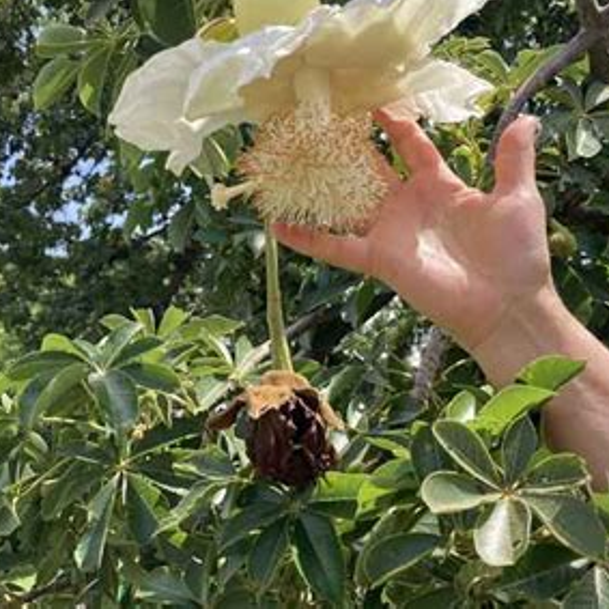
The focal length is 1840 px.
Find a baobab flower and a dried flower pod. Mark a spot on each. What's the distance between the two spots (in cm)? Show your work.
Baobab flower: pixel (313, 85), depth ≈ 76.7 cm
Dried flower pod: pixel (282, 429), depth ≈ 79.8 cm
Gap in the image plane ≈ 14.7 cm
Depth gap = 79.8 − 76.7 = 3.1 cm
Total distance = √(gap in the image plane² + depth gap²) = √(14.7² + 3.1²) = 15.0 cm
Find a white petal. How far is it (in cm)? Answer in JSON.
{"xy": [403, 13], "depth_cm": 76.5}
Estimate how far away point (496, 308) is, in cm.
88.6
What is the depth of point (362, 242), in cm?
89.2
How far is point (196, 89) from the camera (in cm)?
74.7
